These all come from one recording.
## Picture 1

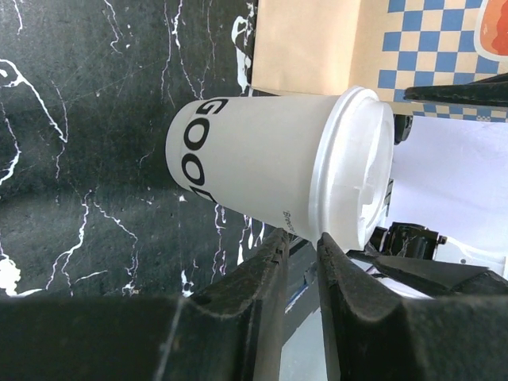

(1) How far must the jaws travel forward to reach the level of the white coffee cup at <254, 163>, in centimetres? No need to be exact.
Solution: About 3 centimeters
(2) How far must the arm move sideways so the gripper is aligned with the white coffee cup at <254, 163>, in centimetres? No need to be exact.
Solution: Left 2 centimeters
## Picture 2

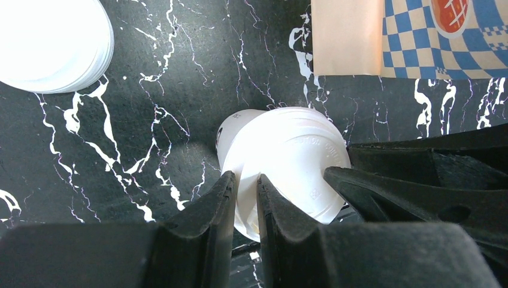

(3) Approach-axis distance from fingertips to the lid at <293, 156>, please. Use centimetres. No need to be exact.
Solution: About 1 centimeter
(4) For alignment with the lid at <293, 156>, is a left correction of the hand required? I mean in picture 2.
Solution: No
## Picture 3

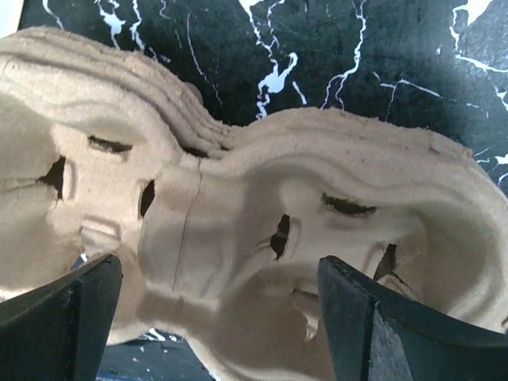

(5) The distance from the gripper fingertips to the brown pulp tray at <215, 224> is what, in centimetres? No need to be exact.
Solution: About 2 centimeters
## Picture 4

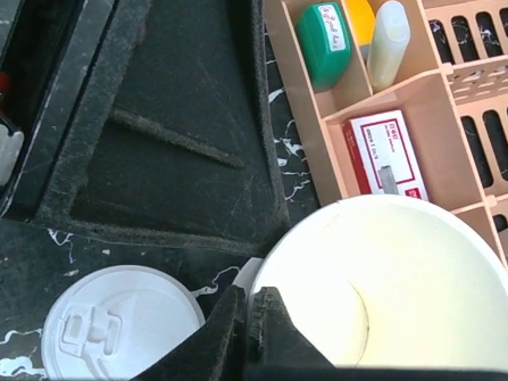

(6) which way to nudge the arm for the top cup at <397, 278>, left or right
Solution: Right
